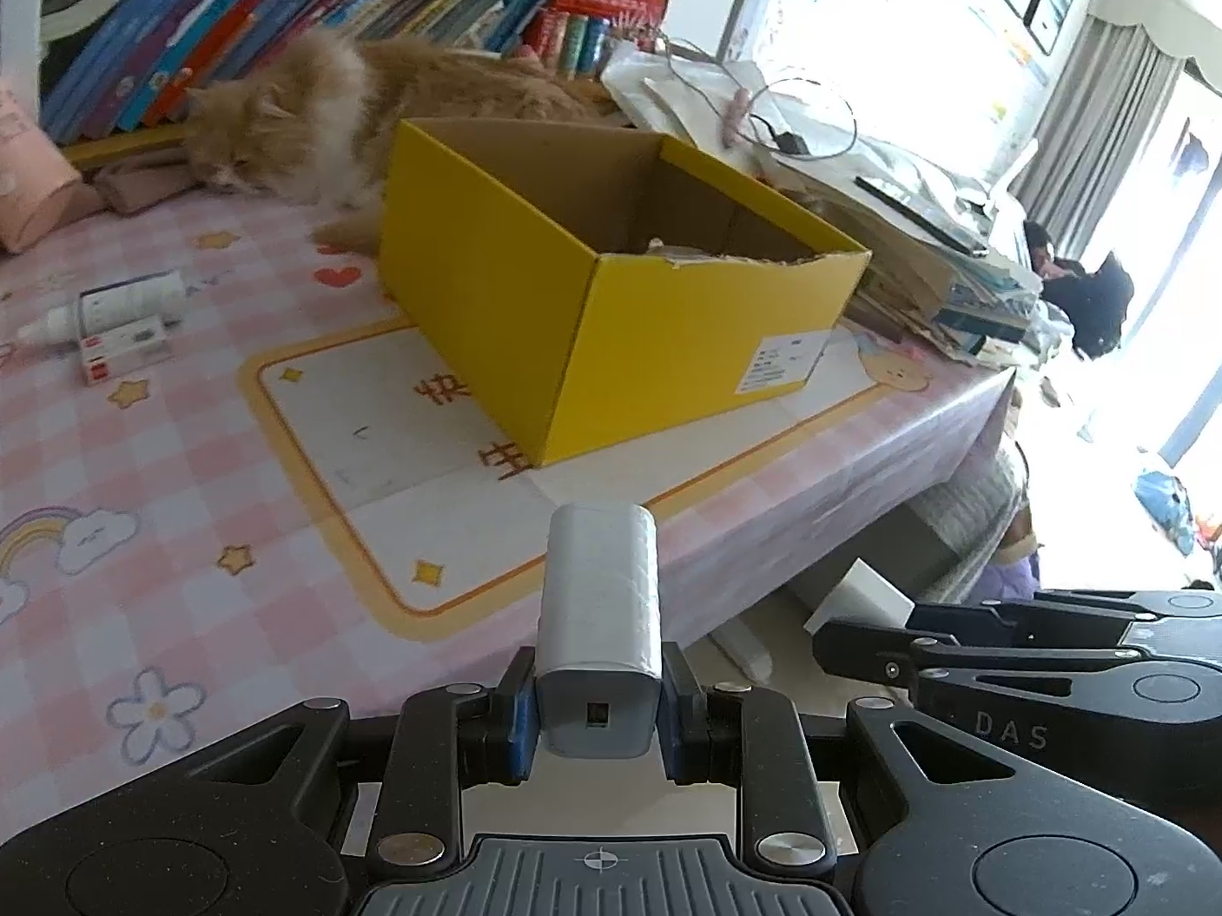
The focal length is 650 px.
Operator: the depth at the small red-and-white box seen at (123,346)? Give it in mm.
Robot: 287 mm.
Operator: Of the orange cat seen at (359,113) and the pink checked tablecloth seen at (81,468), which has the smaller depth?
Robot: The pink checked tablecloth.
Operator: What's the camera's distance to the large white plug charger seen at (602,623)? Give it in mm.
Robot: 125 mm.
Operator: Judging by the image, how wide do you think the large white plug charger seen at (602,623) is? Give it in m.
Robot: 0.024 m.
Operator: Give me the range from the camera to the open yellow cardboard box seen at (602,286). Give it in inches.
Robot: 10.1 in.
